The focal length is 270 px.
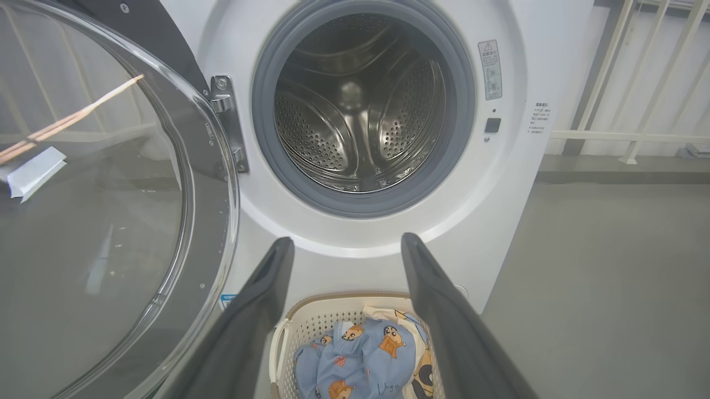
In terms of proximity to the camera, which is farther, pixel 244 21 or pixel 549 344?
pixel 549 344

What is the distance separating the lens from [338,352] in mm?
473

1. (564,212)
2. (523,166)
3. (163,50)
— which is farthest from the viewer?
(564,212)

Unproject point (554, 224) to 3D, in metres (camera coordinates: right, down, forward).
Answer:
(0.732, 0.124, 0.983)

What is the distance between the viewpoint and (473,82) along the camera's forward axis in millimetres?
391

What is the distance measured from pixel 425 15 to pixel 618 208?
128.2 cm

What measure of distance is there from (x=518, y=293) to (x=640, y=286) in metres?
0.37

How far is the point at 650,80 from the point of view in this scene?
1.18m

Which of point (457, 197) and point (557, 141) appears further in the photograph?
point (557, 141)

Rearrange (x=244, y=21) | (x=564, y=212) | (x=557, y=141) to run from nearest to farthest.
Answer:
1. (x=244, y=21)
2. (x=564, y=212)
3. (x=557, y=141)

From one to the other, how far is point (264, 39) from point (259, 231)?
0.29 metres

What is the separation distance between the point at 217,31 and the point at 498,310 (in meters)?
0.79

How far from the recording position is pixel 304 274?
51.8 cm

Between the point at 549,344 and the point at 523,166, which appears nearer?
the point at 523,166

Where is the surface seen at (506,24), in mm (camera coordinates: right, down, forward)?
(199, -217, 349)

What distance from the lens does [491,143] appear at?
0.44 meters

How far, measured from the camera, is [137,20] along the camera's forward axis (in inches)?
8.24

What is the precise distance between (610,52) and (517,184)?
1290mm

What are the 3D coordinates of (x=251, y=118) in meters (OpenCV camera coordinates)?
(-0.146, -0.103, 0.389)

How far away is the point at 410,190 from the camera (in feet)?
1.56

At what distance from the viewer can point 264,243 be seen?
0.47m

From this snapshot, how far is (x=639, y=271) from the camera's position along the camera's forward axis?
76.7 centimetres

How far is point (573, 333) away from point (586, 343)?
29mm
